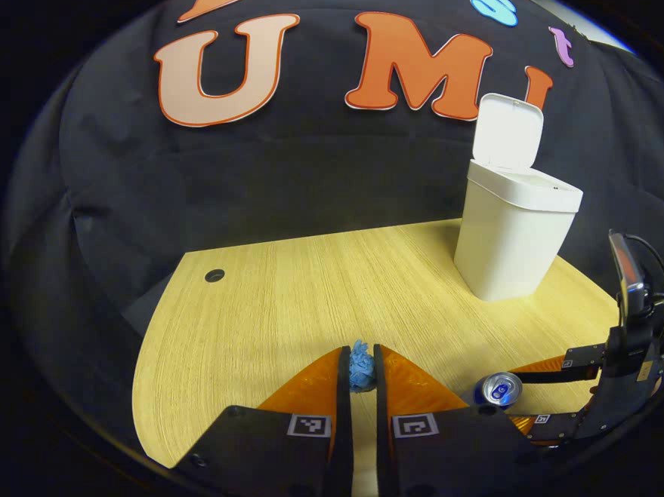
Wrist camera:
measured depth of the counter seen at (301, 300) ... 48.2 cm
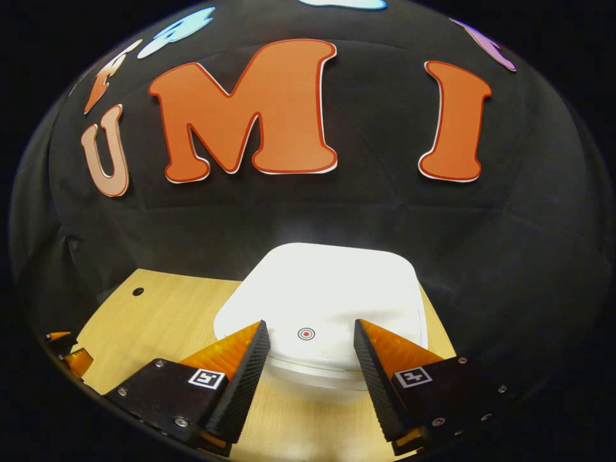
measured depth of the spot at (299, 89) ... 24.9 cm
